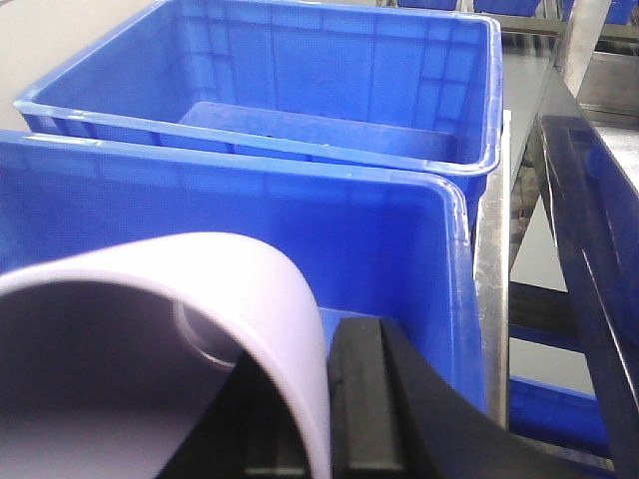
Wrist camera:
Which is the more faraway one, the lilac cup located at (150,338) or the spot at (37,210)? The spot at (37,210)
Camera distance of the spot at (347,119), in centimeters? 70.0 cm
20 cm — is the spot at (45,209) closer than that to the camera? No
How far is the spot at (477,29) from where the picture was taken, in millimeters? 580 mm
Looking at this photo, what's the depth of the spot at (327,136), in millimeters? 676 mm
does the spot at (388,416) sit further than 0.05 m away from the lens Yes
